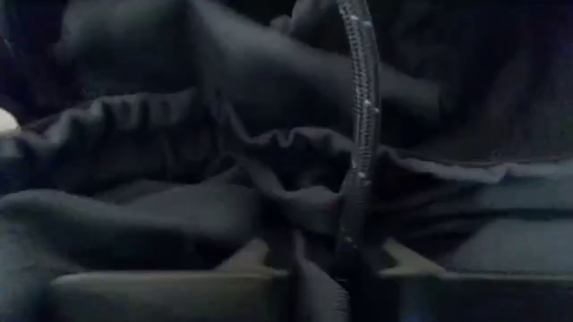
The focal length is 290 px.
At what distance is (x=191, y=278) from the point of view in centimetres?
3.5

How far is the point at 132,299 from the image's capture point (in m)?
0.035

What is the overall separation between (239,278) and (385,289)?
0.033m

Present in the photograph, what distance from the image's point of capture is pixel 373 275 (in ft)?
0.198

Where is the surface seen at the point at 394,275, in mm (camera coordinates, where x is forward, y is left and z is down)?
(55, -20, 21)

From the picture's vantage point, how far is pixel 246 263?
0.060 metres

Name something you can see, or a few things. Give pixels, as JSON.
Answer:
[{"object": "zipper strip", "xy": [357, 134]}]

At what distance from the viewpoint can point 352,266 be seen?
74mm

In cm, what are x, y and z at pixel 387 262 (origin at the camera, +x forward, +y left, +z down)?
(6.2, -2.1, 2.1)

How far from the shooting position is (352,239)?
0.077 meters

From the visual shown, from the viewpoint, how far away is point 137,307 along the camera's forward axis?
0.035 m

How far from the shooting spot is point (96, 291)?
1.34 inches
